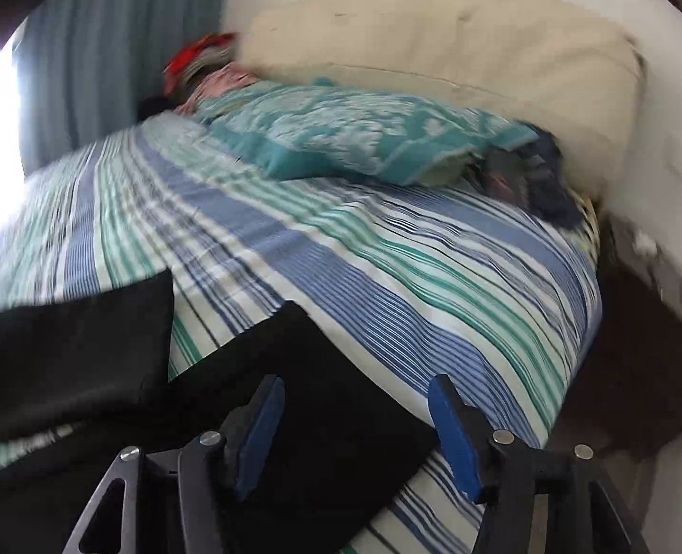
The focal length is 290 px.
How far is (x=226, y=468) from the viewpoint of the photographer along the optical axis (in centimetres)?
6.0

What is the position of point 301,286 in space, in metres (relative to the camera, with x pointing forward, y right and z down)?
(0.230, -0.031, 0.008)

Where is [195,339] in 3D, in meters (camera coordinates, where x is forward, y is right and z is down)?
(0.184, -0.103, 0.042)

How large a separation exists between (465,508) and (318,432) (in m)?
0.095

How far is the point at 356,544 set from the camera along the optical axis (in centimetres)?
9.2

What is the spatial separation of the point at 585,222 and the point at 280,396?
0.583 m

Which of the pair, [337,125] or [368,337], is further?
[337,125]

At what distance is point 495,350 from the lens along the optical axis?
0.590 ft

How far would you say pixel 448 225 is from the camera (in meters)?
0.309

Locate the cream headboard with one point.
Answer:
[444, 50]

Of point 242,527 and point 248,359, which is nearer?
point 242,527

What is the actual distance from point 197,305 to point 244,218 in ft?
0.470

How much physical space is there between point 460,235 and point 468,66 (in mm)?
544

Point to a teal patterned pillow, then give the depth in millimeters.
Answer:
[350,131], 351 millimeters

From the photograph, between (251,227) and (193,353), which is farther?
(251,227)

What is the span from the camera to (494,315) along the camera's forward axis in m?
0.204

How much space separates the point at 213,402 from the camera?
13.9 centimetres

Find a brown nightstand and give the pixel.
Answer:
(643, 368)

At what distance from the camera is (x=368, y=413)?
139 mm

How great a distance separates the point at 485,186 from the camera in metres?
0.396

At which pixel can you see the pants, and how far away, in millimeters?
(331, 429), 132 millimeters
